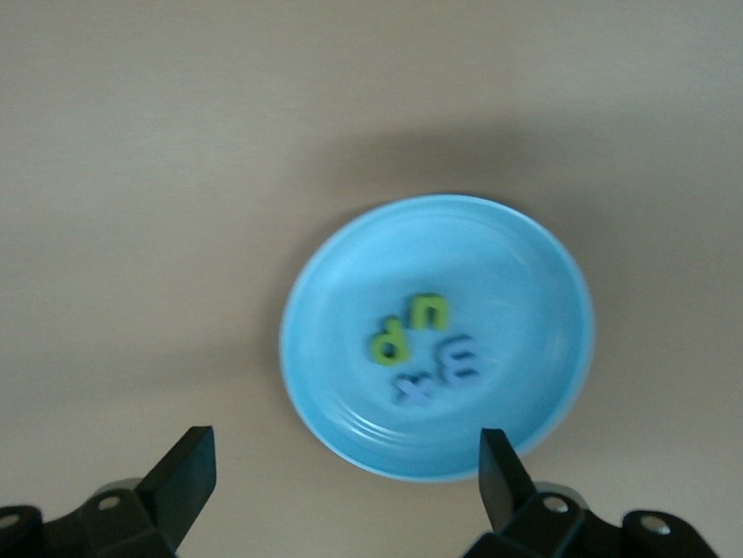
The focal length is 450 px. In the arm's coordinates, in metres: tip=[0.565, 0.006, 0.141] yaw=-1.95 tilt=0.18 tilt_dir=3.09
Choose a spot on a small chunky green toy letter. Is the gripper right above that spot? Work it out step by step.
Small chunky green toy letter: pixel (390, 351)
Where the gripper would land: (347, 322)
Error right in the image ≈ 0.028 m
Error up in the image ≈ -0.022 m
Image right, in the arm's axes = (cos(yaw), sin(yaw)) = (cos(-1.95), sin(-1.95)) = (-0.370, -0.929)
Image up, in the arm's axes = (-sin(yaw), cos(yaw)) = (0.929, -0.370)
Move = error right × image right + error up × image up = 0.028 × (-0.370, -0.929) + (-0.022) × (0.929, -0.370) = (-0.031, -0.018) m
Target = tip + move = (0.565, 0.006) + (-0.031, -0.018) = (0.534, -0.012) m
Length of the move = √((-0.031)² + (-0.018)²) = 0.036 m
Lined up (within 0.02 m)? 0.036 ≥ 0.02, so no
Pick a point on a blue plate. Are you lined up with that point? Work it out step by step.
Blue plate: pixel (437, 324)
Where the gripper would land: (347, 322)
Error right in the image ≈ 0.059 m
Error up in the image ≈ -0.002 m
Image right, in the arm's axes = (cos(yaw), sin(yaw)) = (cos(-1.95), sin(-1.95)) = (-0.370, -0.929)
Image up, in the arm's axes = (-sin(yaw), cos(yaw)) = (0.929, -0.370)
Move = error right × image right + error up × image up = 0.059 × (-0.370, -0.929) + (-0.002) × (0.929, -0.370) = (-0.024, -0.054) m
Target = tip + move = (0.565, 0.006) + (-0.024, -0.054) = (0.541, -0.048) m
Length of the move = √((-0.024)² + (-0.054)²) = 0.059 m
Lined up (within 0.02 m)? 0.059 ≥ 0.02, so no
